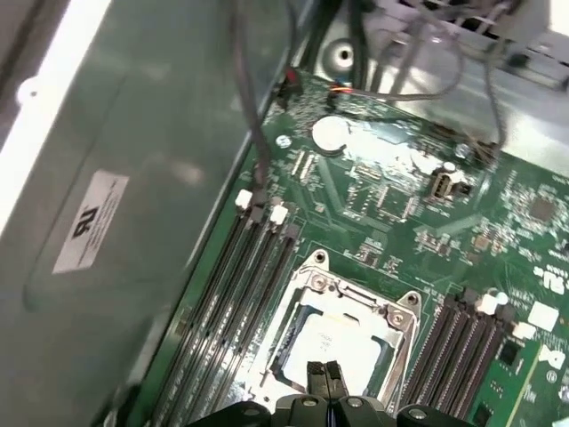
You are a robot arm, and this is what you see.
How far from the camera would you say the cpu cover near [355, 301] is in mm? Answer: 189 millimetres
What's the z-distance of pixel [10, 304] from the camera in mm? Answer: 82 millimetres
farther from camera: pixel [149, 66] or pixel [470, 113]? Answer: Pixel [470, 113]
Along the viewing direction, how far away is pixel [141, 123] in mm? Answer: 100 millimetres
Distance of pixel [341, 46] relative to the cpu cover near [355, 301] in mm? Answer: 157 millimetres
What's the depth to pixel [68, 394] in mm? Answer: 134 millimetres
